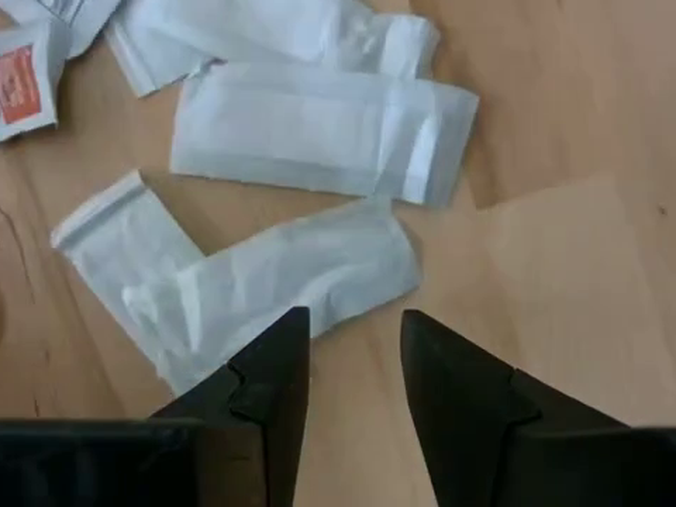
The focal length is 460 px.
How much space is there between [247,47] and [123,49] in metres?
0.038

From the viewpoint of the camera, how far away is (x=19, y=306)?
134mm

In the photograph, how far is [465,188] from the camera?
14.0 cm

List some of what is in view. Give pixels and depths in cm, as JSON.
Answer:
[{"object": "flat white packet", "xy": [318, 119], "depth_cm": 13.5}, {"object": "crumpled long white packet", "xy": [292, 275], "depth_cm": 13.0}]

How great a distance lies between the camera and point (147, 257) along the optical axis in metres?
0.129

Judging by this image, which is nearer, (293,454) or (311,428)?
(293,454)

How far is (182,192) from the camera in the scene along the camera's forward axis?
0.135m

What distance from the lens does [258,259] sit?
0.129m

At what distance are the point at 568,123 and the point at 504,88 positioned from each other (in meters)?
0.022

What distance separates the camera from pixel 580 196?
142 millimetres

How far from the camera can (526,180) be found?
0.141 m

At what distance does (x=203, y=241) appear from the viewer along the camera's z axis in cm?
13.5

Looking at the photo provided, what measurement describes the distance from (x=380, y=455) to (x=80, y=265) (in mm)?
106

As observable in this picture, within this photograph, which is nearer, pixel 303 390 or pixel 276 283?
pixel 303 390

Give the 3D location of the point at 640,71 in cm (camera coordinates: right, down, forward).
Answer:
(9.3, -5.6, 14.4)

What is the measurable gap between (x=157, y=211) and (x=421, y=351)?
86 mm

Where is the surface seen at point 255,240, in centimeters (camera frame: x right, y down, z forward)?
(-2.4, -0.4, 12.9)
